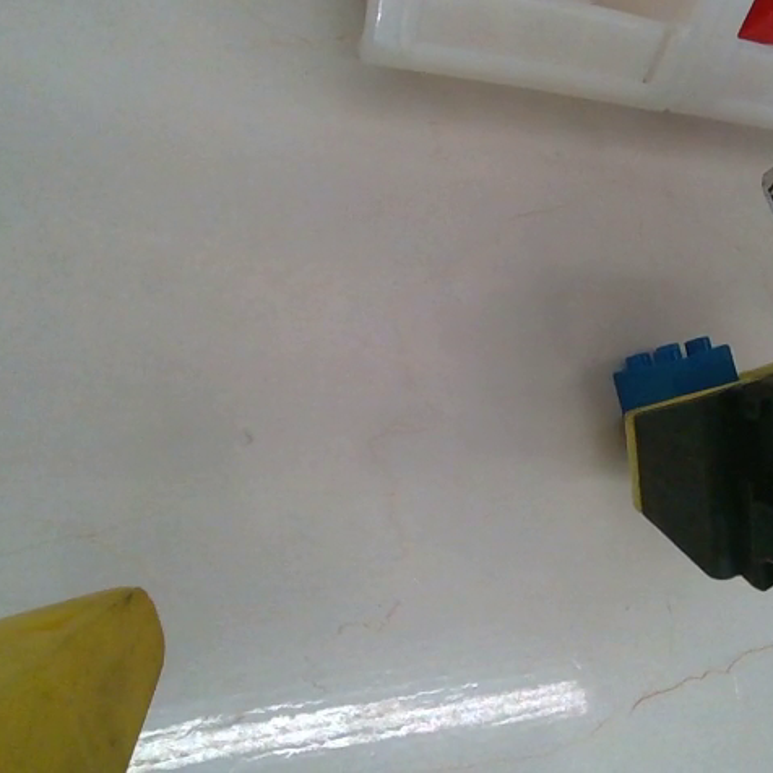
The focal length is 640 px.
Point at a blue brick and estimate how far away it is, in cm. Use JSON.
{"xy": [658, 375], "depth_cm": 21.5}
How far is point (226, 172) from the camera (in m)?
0.201
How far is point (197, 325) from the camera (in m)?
0.193
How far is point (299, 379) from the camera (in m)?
0.203
